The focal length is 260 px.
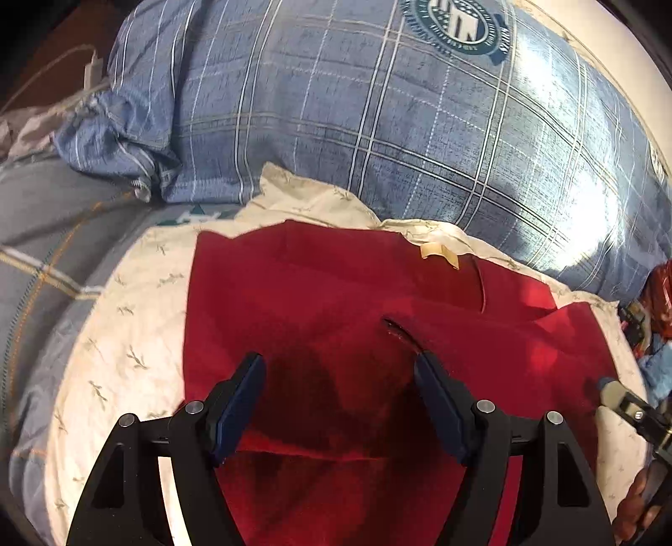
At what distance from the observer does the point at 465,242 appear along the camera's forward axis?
0.961ft

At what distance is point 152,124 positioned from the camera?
0.728 ft

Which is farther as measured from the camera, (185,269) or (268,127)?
(268,127)

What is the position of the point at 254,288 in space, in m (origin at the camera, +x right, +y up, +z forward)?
(-0.052, -0.002, 0.155)

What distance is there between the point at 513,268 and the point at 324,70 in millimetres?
354

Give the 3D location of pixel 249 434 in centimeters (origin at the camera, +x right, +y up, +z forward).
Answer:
(-4.3, -7.1, 10.5)

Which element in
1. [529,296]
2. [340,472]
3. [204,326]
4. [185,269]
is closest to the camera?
[340,472]

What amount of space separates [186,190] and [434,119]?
33.0 cm

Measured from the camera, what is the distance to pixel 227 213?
0.950 ft

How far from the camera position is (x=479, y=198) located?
280 millimetres

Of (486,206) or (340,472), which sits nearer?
(340,472)

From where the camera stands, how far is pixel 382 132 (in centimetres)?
25.3

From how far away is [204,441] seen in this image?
65 millimetres

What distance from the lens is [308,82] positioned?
0.23m

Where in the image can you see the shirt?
[336, 315]

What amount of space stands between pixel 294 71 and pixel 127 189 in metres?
0.25

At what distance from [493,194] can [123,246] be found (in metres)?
0.46

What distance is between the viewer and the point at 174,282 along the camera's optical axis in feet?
0.62
